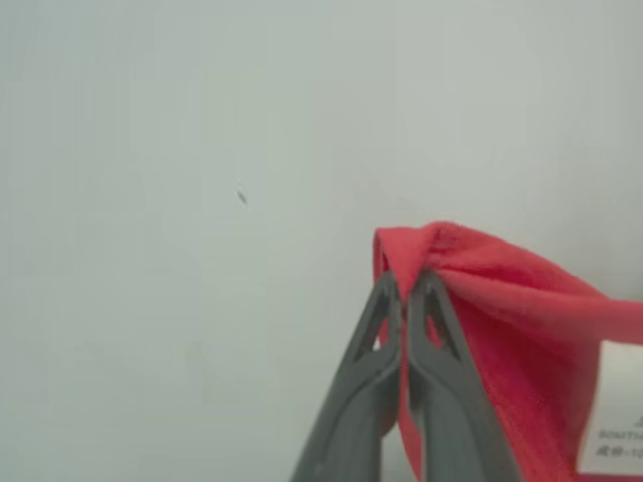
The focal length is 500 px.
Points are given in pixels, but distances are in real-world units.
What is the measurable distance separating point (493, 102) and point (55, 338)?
41.9 centimetres

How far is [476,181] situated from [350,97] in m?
0.15

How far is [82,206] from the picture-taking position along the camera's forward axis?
370 mm

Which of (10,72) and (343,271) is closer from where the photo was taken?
(10,72)

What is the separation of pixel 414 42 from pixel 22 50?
28.0 cm

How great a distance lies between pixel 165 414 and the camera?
42.1cm

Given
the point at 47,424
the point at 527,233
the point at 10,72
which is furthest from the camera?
the point at 527,233

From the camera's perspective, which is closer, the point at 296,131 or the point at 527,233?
the point at 296,131

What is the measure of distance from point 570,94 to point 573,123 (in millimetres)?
31

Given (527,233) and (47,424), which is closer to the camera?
(47,424)

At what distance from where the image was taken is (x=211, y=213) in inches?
15.68

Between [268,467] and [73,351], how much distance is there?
202 millimetres

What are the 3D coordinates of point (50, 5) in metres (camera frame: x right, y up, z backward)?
(-0.166, 0.145, -0.333)

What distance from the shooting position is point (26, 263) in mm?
366

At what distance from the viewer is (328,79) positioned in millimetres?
402

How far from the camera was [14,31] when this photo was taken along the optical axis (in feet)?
1.09

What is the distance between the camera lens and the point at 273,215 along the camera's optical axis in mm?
414

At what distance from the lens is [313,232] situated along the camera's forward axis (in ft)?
1.41

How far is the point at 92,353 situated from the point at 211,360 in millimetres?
88

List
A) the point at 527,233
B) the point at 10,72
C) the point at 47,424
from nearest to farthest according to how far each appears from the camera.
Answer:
the point at 10,72
the point at 47,424
the point at 527,233

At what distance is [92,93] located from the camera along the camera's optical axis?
0.35 meters

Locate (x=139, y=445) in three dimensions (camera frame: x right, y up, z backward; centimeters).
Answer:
(-15.0, -17.1, -41.9)

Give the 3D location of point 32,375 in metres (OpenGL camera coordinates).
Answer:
(-0.210, -0.100, -0.382)
